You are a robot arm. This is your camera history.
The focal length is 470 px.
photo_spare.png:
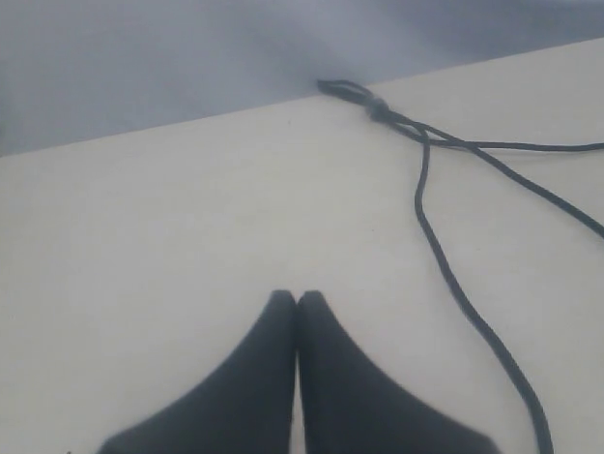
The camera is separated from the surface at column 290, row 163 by 0.540 meters.
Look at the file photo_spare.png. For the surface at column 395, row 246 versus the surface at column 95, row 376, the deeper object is the surface at column 395, row 246.
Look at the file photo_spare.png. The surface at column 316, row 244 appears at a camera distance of 0.420 meters.
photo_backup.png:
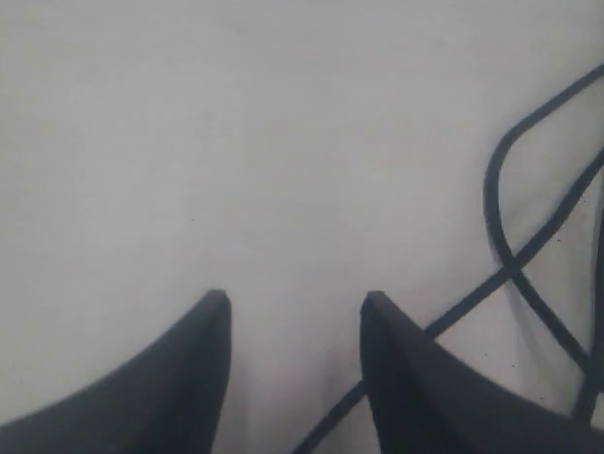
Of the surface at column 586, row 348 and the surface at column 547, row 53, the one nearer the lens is the surface at column 586, row 348.
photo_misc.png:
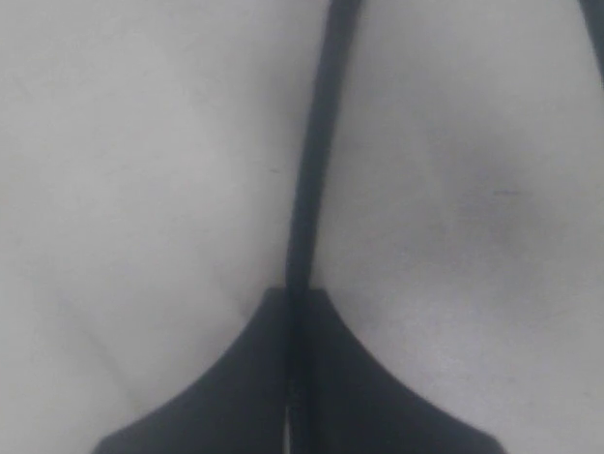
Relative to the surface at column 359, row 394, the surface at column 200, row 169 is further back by 0.044 meters.
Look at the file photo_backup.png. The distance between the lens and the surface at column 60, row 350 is 0.243 meters.
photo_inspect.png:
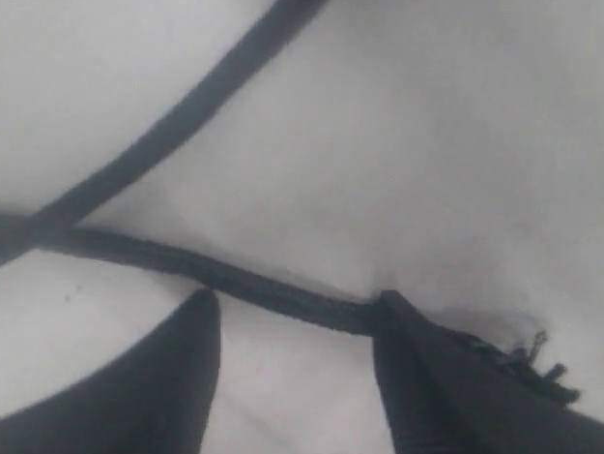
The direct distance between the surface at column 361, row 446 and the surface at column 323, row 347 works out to 0.041 meters.
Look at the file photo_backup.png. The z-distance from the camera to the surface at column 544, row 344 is 0.258 meters.
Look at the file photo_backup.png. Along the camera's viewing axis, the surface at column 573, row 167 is 0.299 meters out.
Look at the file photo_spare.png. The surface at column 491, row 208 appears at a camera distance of 0.433 meters.
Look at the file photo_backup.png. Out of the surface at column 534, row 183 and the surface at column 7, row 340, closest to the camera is the surface at column 7, row 340.
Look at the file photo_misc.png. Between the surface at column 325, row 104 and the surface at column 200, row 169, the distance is 0.034 meters.
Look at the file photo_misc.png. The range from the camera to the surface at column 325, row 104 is 0.108 meters.
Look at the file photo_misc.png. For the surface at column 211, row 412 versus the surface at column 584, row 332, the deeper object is the surface at column 584, row 332.
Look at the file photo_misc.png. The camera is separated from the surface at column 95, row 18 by 0.106 meters.
